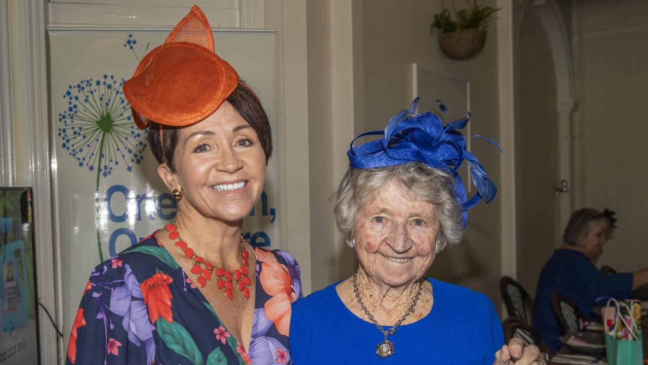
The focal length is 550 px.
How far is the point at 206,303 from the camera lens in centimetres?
143

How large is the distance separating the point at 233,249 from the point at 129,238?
3.86ft

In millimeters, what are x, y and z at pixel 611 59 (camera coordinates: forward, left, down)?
(6781, -3532, -1513)

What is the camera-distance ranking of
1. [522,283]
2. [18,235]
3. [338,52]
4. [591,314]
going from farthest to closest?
[522,283] → [591,314] → [338,52] → [18,235]

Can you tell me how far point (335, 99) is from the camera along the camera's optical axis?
122 inches

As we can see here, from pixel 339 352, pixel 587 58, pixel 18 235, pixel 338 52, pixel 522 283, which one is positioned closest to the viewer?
pixel 339 352

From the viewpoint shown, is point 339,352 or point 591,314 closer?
point 339,352

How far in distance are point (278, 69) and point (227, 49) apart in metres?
0.32

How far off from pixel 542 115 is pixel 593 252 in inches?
107

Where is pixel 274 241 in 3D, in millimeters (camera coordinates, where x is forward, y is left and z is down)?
(2773, 248, 296)

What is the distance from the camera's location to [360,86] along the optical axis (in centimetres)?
312

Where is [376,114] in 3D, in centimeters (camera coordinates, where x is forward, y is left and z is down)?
(332, -31, -41)

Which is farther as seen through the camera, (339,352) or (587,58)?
(587,58)

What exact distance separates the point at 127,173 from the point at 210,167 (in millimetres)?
1312

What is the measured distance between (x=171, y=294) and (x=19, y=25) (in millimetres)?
1730

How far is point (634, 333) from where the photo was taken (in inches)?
87.7

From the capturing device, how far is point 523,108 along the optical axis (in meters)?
5.86

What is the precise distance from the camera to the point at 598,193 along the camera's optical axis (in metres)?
6.88

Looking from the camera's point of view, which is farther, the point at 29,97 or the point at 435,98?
the point at 435,98

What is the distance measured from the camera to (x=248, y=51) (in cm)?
265

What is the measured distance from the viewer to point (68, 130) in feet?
8.35

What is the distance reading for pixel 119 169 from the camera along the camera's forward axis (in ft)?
8.50

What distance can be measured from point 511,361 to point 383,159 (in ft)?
1.96
